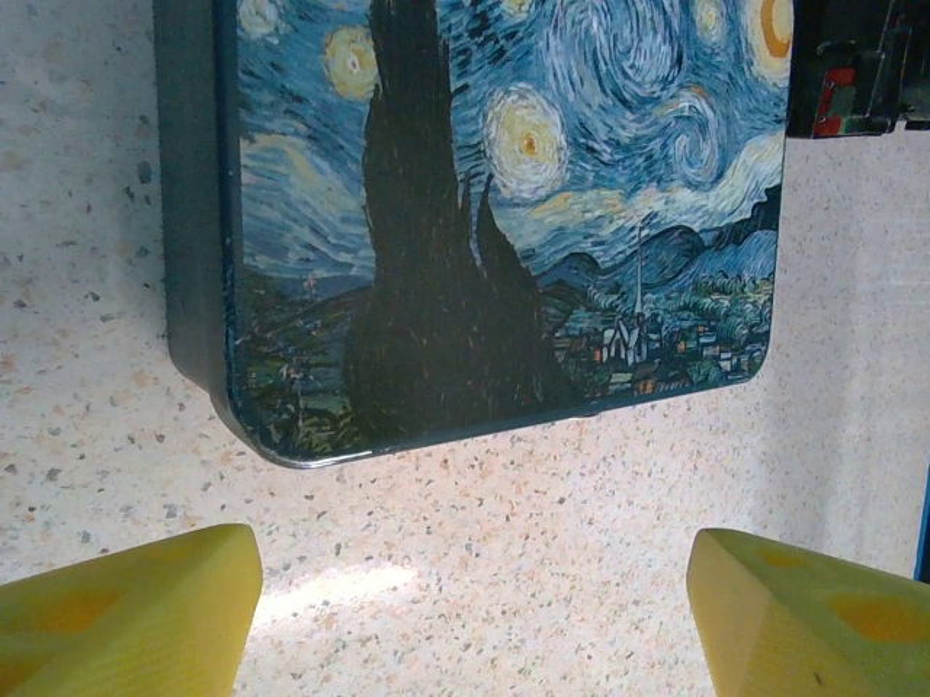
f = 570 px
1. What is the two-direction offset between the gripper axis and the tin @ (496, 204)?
right 0.2 inches; up 1.8 inches
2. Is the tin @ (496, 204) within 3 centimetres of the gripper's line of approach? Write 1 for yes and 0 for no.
0
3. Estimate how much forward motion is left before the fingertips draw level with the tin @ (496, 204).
1.9 inches
